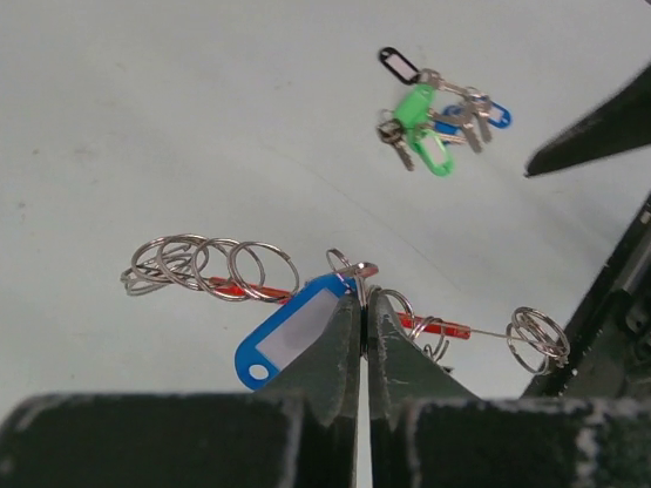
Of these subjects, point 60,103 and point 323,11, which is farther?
point 323,11

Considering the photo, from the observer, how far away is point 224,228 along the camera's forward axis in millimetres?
442

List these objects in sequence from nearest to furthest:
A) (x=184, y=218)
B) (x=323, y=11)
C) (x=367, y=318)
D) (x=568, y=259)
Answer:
(x=367, y=318) < (x=184, y=218) < (x=568, y=259) < (x=323, y=11)

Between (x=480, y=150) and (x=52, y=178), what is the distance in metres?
0.382

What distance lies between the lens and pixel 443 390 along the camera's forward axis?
0.079m

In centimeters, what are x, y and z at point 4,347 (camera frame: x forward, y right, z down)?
(40.3, -24.1, 7.8)

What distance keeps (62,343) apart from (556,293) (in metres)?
0.426

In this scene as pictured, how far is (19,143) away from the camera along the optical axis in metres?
0.440

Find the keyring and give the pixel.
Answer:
(223, 290)

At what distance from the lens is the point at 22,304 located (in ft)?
1.350

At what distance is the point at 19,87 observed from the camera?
45.2 cm

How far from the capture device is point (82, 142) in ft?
1.466

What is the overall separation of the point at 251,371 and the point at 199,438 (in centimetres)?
12.8

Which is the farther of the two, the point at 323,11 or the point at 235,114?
the point at 323,11

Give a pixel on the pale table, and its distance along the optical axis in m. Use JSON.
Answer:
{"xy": [47, 99], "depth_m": 0.452}

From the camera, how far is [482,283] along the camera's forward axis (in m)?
0.456

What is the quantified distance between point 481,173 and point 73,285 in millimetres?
372

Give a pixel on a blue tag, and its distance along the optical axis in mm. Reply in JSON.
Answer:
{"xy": [284, 334], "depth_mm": 156}

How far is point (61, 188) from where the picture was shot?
43.6 centimetres

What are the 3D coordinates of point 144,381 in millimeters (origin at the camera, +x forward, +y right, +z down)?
(407, -139, 107)
